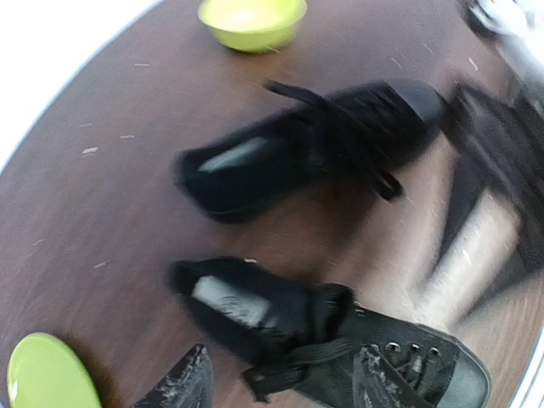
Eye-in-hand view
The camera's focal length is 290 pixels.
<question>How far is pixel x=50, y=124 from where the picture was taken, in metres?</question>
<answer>Close to 0.313 metres.</answer>
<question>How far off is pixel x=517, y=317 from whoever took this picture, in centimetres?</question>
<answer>About 19.6 centimetres from the camera.</answer>
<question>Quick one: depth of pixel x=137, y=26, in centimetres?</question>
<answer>That's 36.5 centimetres.</answer>
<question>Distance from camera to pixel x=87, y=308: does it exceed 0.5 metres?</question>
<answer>No</answer>
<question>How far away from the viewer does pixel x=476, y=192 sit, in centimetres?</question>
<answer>9.6 centimetres.</answer>
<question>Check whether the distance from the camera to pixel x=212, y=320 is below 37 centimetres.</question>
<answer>Yes</answer>
